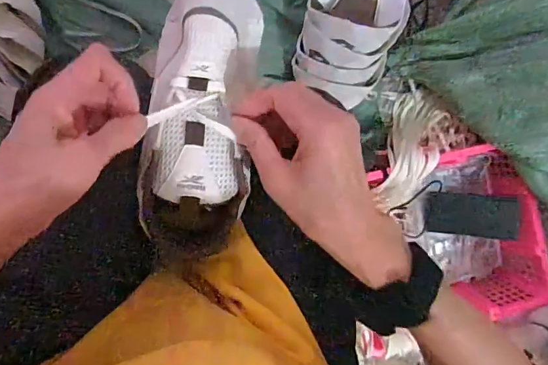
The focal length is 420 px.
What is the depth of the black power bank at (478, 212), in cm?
87.6
